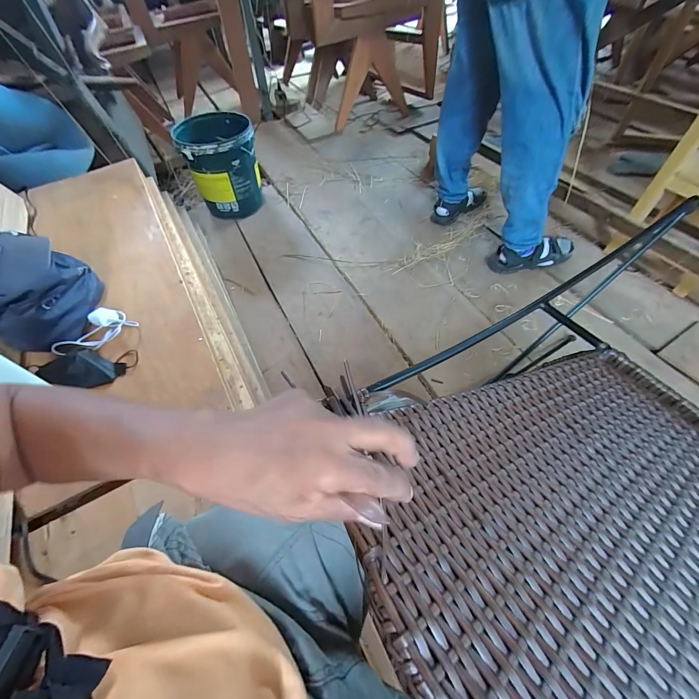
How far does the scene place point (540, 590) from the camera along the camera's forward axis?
0.264 metres

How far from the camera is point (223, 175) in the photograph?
128.6 centimetres

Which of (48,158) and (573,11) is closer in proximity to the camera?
(573,11)

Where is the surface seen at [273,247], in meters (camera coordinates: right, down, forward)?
(-0.308, -0.416, 1.350)

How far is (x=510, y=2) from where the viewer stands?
78.7 cm

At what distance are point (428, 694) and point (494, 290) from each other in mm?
1108

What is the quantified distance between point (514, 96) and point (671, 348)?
0.855m

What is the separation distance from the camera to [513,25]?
2.738ft

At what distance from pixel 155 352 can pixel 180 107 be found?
2.365m

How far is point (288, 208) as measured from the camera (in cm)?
153.8

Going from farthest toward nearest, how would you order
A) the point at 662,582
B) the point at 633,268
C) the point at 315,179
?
the point at 315,179 → the point at 633,268 → the point at 662,582

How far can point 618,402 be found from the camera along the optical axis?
0.419 m

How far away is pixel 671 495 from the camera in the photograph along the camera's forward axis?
341 mm

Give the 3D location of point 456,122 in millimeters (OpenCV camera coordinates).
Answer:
(377, -800, 1168)

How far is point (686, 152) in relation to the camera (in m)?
0.913

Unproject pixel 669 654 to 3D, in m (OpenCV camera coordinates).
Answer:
(0.243, 0.232, 0.252)

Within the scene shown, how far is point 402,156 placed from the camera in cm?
177.7

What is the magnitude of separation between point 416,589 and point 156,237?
3.192 ft

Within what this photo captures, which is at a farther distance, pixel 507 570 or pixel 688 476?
pixel 688 476

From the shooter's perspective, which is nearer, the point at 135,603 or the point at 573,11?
the point at 135,603

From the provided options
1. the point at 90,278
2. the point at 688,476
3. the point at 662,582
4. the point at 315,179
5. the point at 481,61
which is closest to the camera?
the point at 662,582

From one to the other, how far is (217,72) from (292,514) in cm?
283.8

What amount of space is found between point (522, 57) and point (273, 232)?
38.07 inches
